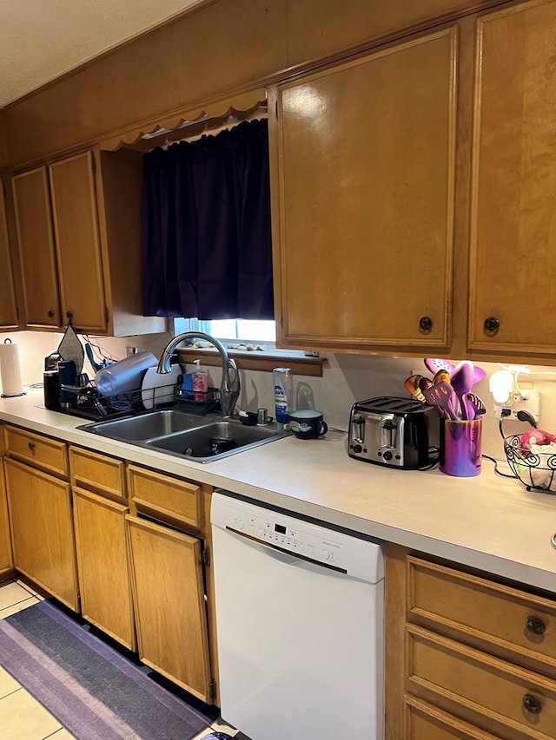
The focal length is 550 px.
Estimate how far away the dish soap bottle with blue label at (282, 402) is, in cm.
221.5
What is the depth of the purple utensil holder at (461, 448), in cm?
160.6
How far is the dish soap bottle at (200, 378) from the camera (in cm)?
256.6
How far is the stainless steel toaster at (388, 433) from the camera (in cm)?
170.1
